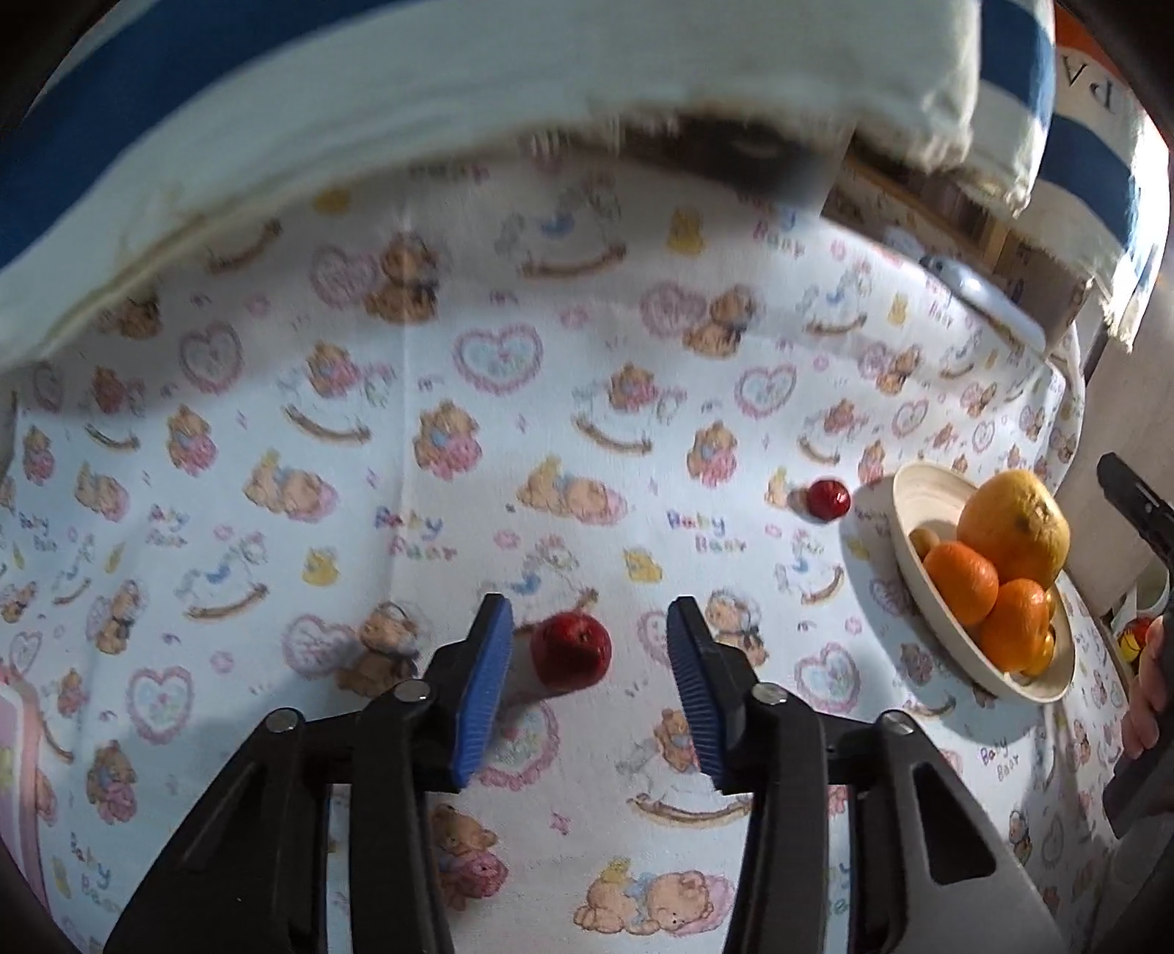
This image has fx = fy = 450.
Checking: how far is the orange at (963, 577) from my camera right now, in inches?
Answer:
6.2in, roughly.
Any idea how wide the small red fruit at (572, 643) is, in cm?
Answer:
2.6cm or so.
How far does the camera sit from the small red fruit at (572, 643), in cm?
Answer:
Roughly 13.3cm from the viewpoint.
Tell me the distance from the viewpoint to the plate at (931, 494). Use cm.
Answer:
25.4cm, roughly.
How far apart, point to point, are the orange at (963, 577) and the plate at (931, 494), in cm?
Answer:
12.4cm
